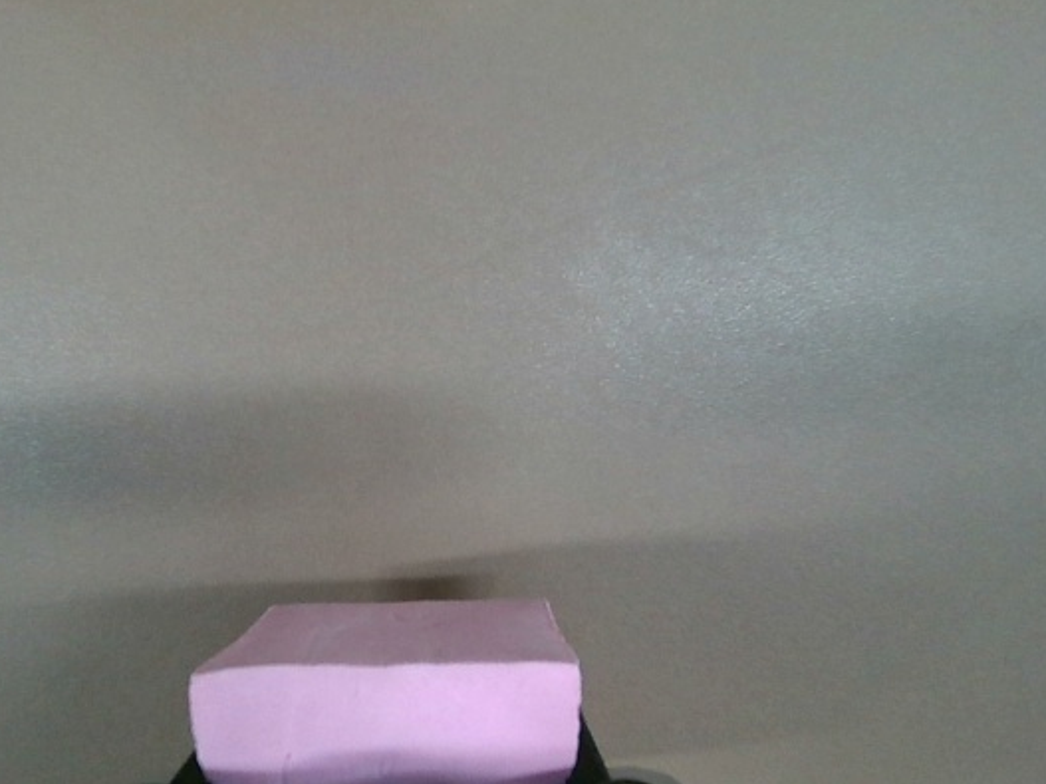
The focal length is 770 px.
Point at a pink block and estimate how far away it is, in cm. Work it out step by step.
Pixel: (386, 745)
Edge pixels: (199, 756), (574, 756)
Size in the image = 574 − 199 = 375 px
Real size ≈ 5.9 cm
Depth = focal length × real size / size in the image = 770 × 5.9 / 375 = 12.1 cm
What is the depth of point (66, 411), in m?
0.208
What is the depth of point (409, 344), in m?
0.209
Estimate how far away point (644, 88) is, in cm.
20.5
